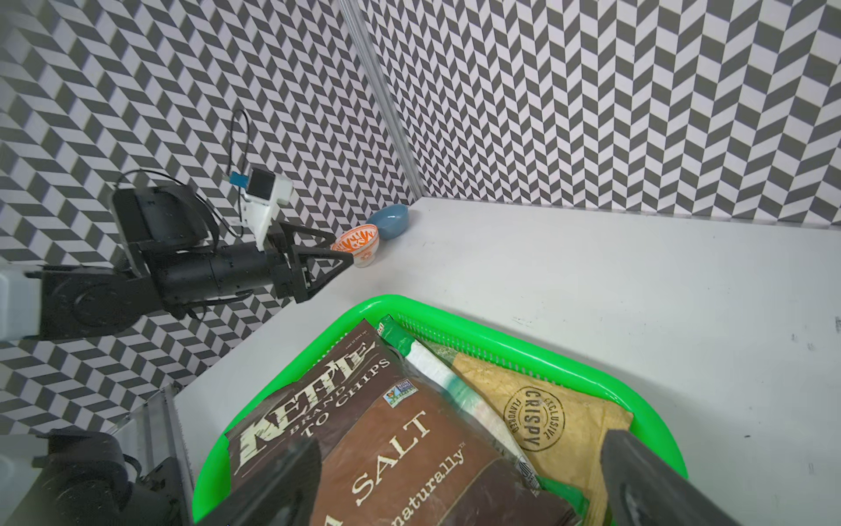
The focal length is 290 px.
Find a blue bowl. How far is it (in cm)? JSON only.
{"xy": [390, 220], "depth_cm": 77.5}
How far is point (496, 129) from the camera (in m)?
0.61
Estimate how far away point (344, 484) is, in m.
0.19
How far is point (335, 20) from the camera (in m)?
0.65
